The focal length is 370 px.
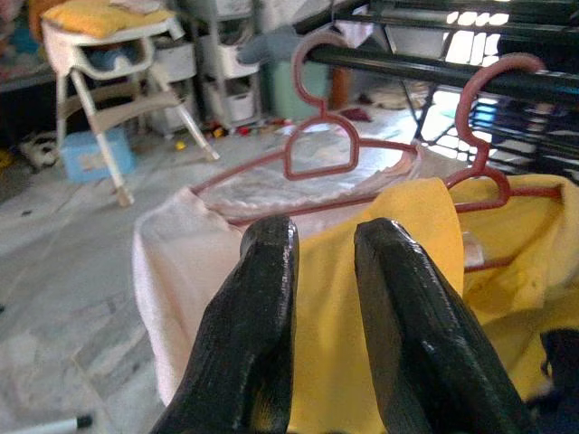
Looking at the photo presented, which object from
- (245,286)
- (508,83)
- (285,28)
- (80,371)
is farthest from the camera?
(80,371)

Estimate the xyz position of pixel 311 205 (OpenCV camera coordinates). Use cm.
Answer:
(2.4, -0.7, 38.8)

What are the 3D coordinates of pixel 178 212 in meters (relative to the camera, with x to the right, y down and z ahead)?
(-0.108, 0.000, 0.359)

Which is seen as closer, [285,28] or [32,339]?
[285,28]

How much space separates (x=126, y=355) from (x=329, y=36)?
1.01 m

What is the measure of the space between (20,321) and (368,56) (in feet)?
4.18

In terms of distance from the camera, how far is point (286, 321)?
0.204 ft

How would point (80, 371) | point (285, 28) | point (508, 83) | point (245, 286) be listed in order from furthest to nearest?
1. point (80, 371)
2. point (285, 28)
3. point (508, 83)
4. point (245, 286)

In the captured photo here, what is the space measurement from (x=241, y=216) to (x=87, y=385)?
0.87m

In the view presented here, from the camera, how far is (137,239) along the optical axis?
0.36m

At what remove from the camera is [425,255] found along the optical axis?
80 mm

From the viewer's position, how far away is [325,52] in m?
0.33

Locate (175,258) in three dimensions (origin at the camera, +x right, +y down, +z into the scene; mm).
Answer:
(-112, 45, 363)

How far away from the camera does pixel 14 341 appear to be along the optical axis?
41.53 inches

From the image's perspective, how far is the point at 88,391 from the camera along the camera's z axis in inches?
37.00

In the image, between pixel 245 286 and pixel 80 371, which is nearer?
pixel 245 286

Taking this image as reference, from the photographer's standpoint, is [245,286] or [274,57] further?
[274,57]

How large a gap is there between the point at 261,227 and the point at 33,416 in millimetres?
1130

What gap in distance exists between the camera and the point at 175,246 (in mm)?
363

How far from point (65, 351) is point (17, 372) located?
11.5cm

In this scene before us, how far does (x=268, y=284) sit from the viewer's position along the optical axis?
2.63 inches

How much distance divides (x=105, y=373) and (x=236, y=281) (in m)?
1.10

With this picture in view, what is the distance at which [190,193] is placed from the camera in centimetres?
35.9
